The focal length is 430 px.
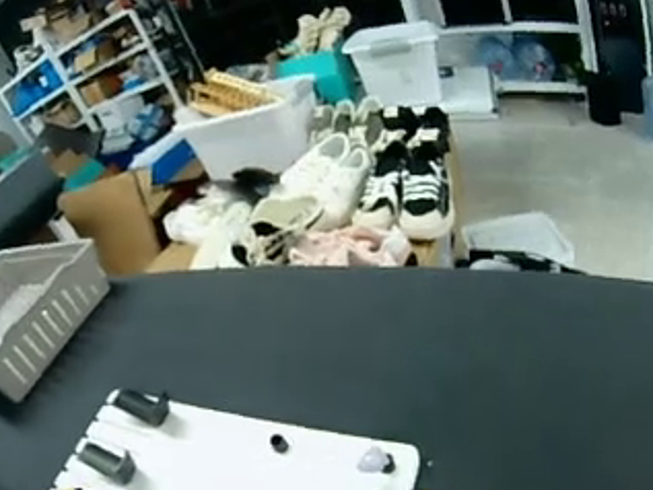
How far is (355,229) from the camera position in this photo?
2.693 feet

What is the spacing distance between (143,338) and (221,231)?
593 mm

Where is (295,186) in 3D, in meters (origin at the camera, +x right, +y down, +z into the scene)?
(-0.069, -0.138, 1.011)

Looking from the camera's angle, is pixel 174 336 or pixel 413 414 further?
pixel 174 336

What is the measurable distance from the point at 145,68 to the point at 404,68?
9.221 feet

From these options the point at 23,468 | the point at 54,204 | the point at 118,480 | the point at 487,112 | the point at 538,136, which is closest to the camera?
the point at 118,480

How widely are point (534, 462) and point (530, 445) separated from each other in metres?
0.013

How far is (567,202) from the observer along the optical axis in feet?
5.781

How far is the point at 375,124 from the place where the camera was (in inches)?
48.54

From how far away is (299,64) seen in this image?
1425mm

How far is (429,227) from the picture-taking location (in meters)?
0.841

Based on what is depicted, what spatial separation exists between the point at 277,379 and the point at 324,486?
4.61 inches

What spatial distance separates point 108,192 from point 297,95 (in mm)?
865

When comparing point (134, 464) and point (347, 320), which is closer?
point (134, 464)

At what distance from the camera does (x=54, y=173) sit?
1.352m

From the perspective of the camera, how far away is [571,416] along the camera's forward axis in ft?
0.852

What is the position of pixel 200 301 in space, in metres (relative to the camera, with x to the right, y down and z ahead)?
(-0.142, 0.063, 0.476)

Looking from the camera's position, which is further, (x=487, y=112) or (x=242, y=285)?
(x=487, y=112)

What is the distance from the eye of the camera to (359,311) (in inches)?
15.72

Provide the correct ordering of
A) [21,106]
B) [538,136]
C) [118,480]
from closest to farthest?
[118,480]
[538,136]
[21,106]

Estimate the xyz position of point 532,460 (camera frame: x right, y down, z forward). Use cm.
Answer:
(14.5, 13.3, 24.3)

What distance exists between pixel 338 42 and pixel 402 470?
1519 millimetres

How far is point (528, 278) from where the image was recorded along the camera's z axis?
38.0cm
